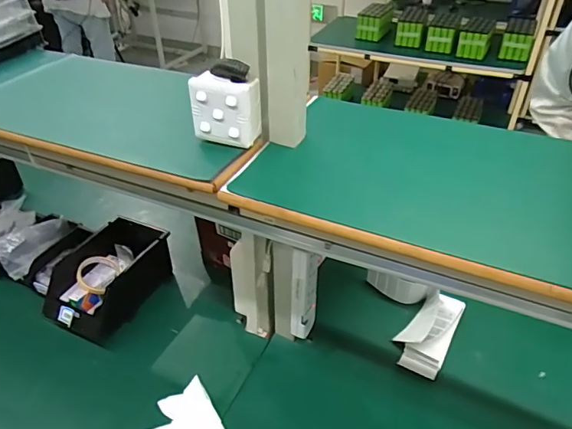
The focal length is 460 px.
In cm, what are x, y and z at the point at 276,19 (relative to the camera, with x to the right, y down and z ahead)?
(-1.1, -23.2, 54.4)

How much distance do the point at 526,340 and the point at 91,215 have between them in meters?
1.206

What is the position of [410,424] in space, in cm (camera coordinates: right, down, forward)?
(21.4, 36.0, 78.4)

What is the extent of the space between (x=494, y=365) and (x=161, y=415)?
2.058 ft

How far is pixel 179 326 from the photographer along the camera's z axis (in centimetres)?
97.1

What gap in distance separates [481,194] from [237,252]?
1.423 ft

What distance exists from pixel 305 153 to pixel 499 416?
57.6 cm

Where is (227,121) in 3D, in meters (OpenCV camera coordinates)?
(-0.079, -0.126, 0.616)

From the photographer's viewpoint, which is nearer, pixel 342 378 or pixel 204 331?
pixel 342 378

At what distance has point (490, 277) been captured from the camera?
45.5cm

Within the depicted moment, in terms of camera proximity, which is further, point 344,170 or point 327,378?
point 327,378

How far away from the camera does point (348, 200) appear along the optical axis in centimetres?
60.4

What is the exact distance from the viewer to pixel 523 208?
581 mm

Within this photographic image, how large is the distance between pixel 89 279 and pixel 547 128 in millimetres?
1241

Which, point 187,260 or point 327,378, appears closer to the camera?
point 327,378

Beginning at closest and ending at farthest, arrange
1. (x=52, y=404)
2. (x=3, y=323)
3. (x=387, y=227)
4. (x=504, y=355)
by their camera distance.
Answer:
(x=387, y=227), (x=52, y=404), (x=504, y=355), (x=3, y=323)

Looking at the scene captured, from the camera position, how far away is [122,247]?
1072 mm

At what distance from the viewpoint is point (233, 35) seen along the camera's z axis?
597 millimetres

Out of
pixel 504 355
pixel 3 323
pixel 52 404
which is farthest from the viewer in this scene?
pixel 3 323

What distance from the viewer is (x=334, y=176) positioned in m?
0.616

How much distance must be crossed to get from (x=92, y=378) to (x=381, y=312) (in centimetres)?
59.8

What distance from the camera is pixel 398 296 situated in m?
1.008

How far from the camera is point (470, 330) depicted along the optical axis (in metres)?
0.937
